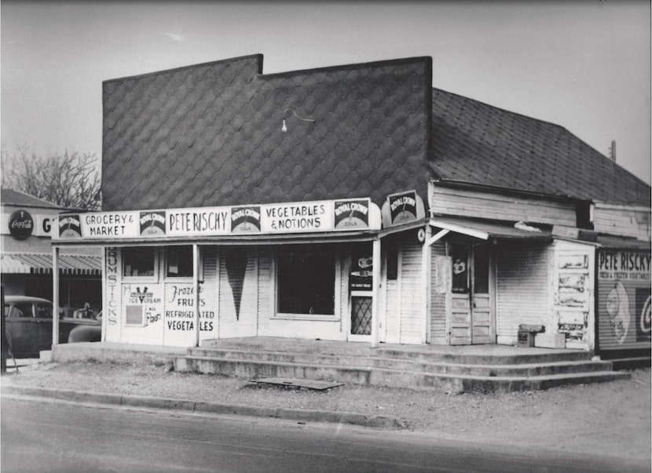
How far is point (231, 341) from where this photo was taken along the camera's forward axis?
16547 millimetres

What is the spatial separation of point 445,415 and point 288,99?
8.90 meters

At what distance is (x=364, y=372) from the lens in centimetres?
1366

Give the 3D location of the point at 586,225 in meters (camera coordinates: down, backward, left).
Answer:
(-0.25, -17.69, -5.90)

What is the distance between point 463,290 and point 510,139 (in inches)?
194

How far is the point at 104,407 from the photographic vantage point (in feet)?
43.6

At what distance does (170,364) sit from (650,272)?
31.6ft

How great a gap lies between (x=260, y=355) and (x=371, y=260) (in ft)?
10.1

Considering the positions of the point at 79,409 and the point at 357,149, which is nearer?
the point at 79,409

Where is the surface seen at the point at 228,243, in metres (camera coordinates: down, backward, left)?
(0.15, -16.44, 2.06)

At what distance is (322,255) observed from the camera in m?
17.0

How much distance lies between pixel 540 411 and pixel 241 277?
850 centimetres

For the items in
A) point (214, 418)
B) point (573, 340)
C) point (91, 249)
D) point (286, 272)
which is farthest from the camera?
point (91, 249)

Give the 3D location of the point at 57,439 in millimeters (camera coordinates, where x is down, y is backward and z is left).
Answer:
(2527, -9695, 3332)

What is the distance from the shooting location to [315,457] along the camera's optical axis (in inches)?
342

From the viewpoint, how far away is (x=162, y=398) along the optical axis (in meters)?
13.2

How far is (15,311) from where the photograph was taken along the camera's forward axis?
19938 millimetres

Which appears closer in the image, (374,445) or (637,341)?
(374,445)

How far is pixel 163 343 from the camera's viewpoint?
18594 millimetres

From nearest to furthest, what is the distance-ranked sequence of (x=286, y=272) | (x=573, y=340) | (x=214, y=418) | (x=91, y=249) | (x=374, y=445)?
1. (x=374, y=445)
2. (x=214, y=418)
3. (x=573, y=340)
4. (x=286, y=272)
5. (x=91, y=249)

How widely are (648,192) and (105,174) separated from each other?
1402 centimetres

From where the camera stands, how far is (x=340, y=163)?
663 inches

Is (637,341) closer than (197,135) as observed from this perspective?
Yes
